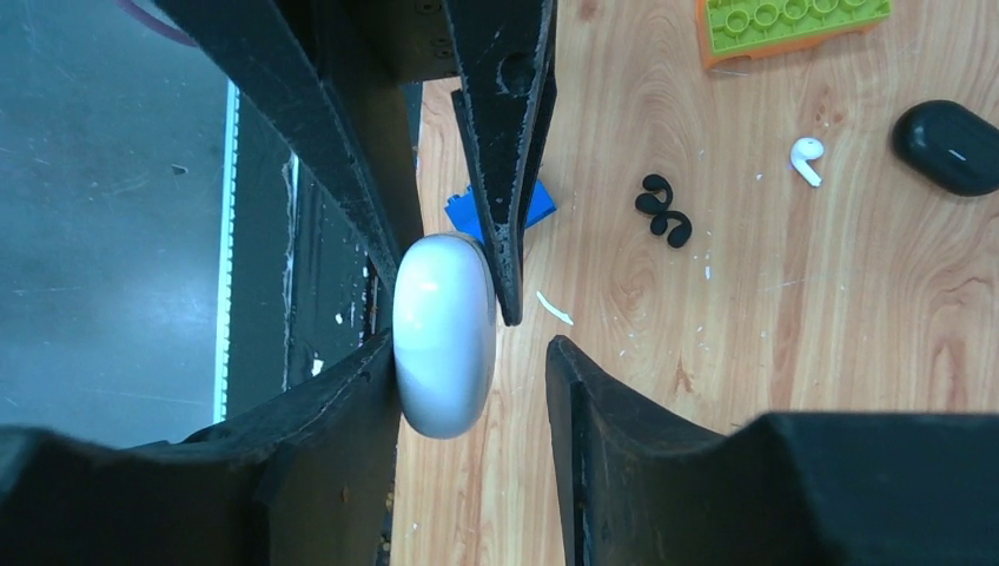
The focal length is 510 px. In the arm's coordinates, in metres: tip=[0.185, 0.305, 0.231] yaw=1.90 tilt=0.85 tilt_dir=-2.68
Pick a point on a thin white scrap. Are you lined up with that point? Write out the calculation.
Thin white scrap: pixel (560, 315)
Where the gripper would land if lowered vertically: (474, 341)
Offset right in the picture ≈ 0.018 m
Offset up in the picture ≈ -0.015 m (as if seen from straight overhead; perspective puts the point's pixel above the landing spot)
Picture right, in the arm's axes = (cos(yaw), sin(yaw)) = (cos(1.90), sin(1.90)) = (-0.323, 0.946)
Picture up, in the arm's axes = (-sin(yaw), cos(yaw)) = (-0.946, -0.323)
Move = offset right * picture right + offset up * picture up = 0.018 * (-0.323, 0.946) + (-0.015) * (-0.946, -0.323) = (0.008, 0.022) m
Goal = tip + move = (0.185, 0.305) + (0.008, 0.022) = (0.193, 0.327) m
Distance to move = sqrt(0.008^2 + 0.022^2) = 0.023 m
Lined up (within 0.02 m)? 0.023 >= 0.02, so no
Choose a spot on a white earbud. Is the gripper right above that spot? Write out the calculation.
White earbud: pixel (806, 150)
Where the gripper would land if lowered vertically: (474, 341)
Offset right in the picture ≈ 0.174 m
Offset up in the picture ≈ 0.093 m
Picture right, in the arm's axes = (cos(yaw), sin(yaw)) = (cos(1.90), sin(1.90)) = (-0.323, 0.946)
Picture up, in the arm's axes = (-sin(yaw), cos(yaw)) = (-0.946, -0.323)
Move = offset right * picture right + offset up * picture up = 0.174 * (-0.323, 0.946) + 0.093 * (-0.946, -0.323) = (-0.144, 0.135) m
Goal = tip + move = (0.185, 0.305) + (-0.144, 0.135) = (0.041, 0.440) m
Distance to move = sqrt((-0.144)^2 + 0.135^2) = 0.197 m
Lined up (within 0.02 m)? 0.197 >= 0.02, so no
